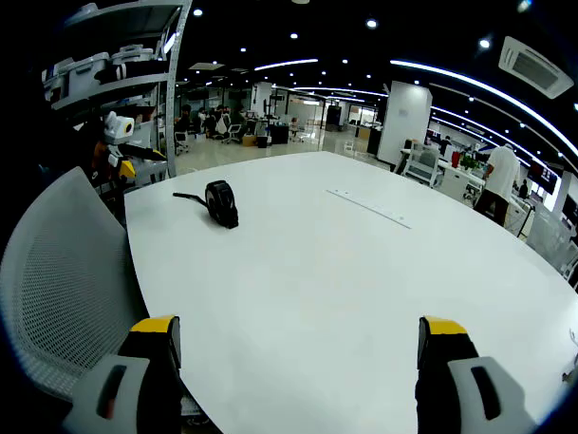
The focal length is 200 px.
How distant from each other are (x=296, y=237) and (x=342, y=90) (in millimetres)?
6779

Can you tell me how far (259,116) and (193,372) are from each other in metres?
5.899

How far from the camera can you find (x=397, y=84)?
13.305 ft

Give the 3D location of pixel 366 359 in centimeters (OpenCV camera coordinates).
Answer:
(9.8, 17.9, 19.4)

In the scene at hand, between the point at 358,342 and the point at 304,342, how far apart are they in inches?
2.87

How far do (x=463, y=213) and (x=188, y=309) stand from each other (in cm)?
107.0

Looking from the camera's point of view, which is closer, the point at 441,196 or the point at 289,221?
the point at 289,221

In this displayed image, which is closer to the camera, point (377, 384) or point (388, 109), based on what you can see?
point (377, 384)

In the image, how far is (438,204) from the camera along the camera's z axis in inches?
27.91

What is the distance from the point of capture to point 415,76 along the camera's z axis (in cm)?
338.3

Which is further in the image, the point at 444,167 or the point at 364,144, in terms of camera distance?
the point at 364,144

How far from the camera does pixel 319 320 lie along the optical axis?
24.8 cm

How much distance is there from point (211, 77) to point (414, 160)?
6364 mm

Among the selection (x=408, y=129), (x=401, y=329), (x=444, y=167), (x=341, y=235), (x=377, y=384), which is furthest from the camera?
(x=408, y=129)

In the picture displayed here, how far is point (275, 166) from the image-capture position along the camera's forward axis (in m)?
0.856

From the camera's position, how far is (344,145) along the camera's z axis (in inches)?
208.74

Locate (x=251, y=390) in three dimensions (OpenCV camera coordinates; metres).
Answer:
(-0.042, 0.187, 0.155)

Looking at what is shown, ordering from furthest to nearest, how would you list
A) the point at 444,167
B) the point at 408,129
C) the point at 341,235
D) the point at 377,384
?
the point at 408,129 > the point at 444,167 > the point at 341,235 > the point at 377,384

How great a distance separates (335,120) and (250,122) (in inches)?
105.04

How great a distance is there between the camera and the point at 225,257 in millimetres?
341

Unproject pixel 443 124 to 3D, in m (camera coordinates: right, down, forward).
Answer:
(5.075, -3.130, 4.679)

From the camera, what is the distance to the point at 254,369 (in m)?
0.179

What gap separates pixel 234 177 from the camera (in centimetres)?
70.2
